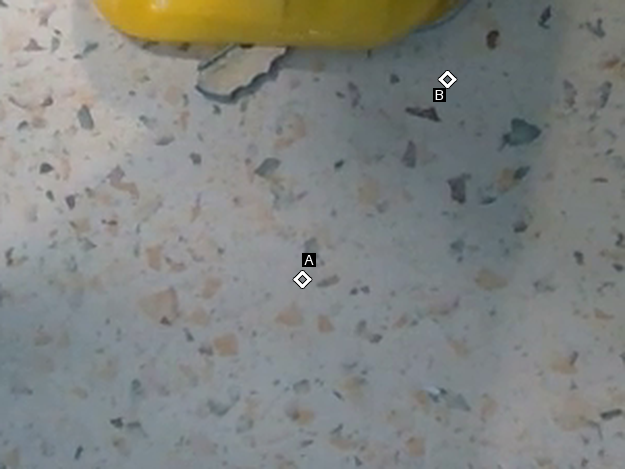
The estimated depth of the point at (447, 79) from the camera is 95 mm.
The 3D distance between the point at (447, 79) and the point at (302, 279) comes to 30 mm.
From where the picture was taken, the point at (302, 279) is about 102 mm away.
